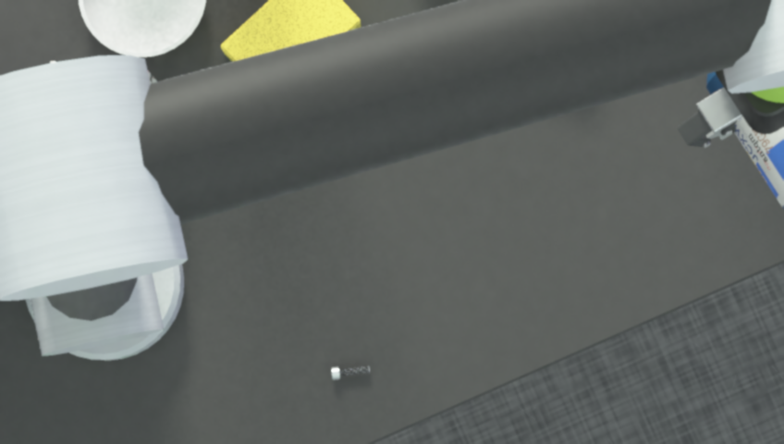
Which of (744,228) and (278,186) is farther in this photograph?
(744,228)

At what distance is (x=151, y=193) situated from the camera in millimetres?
1042

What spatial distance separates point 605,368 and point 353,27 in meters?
0.761

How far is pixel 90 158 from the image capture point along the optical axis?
3.367 feet

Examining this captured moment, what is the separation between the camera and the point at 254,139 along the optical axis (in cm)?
105.7

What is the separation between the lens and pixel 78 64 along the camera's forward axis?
1031 millimetres

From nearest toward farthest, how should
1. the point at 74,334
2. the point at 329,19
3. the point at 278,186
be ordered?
the point at 278,186
the point at 74,334
the point at 329,19

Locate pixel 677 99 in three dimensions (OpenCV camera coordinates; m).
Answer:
(0.211, -0.091, 1.734)

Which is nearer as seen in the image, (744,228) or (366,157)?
(366,157)

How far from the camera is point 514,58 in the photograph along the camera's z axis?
1.094 m

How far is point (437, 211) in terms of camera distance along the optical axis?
173.0 cm

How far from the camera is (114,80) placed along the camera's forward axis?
3.410ft

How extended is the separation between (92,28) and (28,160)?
70.6 cm

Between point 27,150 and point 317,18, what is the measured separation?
2.296 ft

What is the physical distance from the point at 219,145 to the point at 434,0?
0.710 m

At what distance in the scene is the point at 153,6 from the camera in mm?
1740

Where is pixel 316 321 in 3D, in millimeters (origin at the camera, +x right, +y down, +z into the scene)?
(-56, 73, 1725)

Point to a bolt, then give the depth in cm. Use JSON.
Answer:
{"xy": [347, 372], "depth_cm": 171.6}
